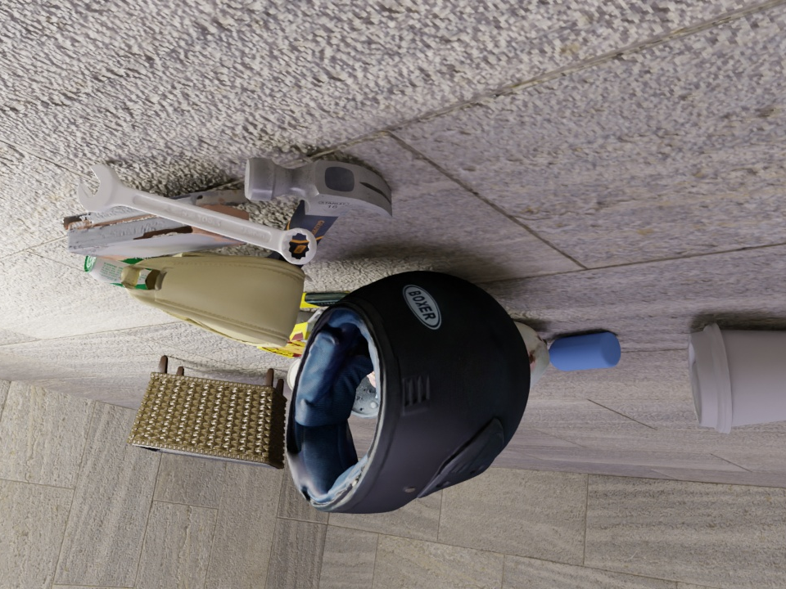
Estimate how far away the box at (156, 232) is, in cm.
76.3
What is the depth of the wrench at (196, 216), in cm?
67.0
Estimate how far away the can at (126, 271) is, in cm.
95.8
